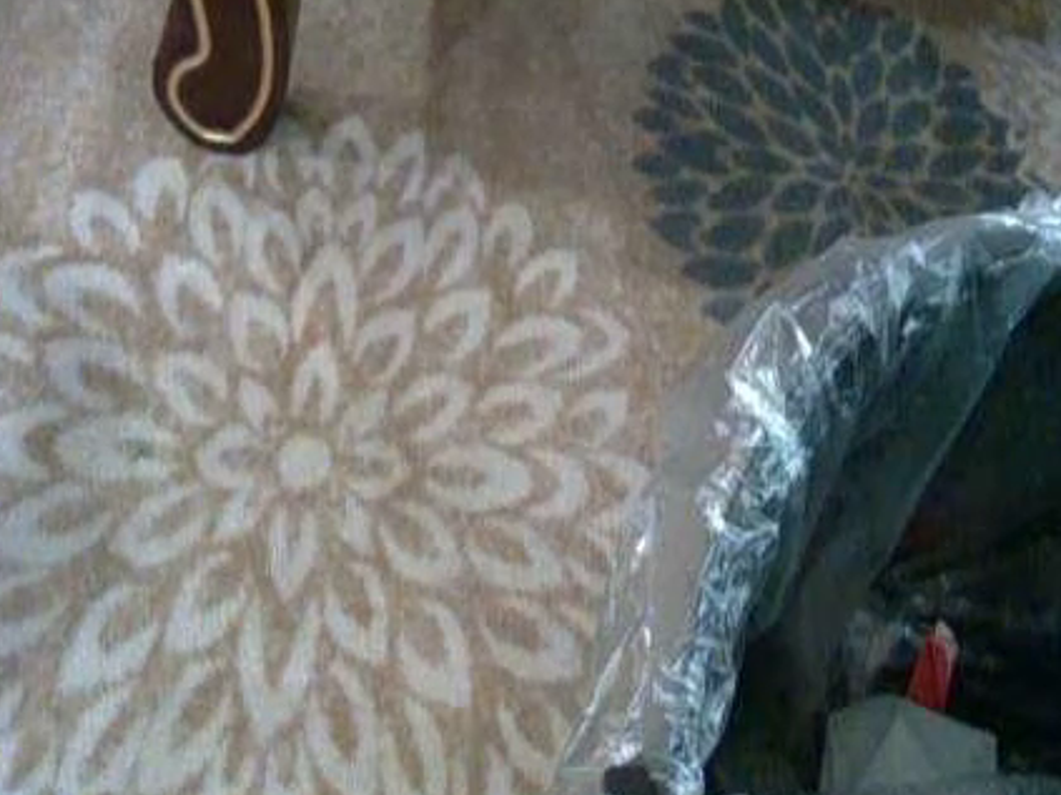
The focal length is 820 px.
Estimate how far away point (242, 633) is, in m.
0.464
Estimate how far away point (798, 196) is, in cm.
66.7
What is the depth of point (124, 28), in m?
0.599
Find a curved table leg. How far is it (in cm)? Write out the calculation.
Pixel: (221, 61)
Edge pixels: (166, 27), (294, 27)
Span in pixels = 294 - 166 = 128 px
Actual span ≈ 8.0 cm
Distance from the camera = focal length · actual span / span in pixels = 820 · 8.0 / 128 = 51.2 cm
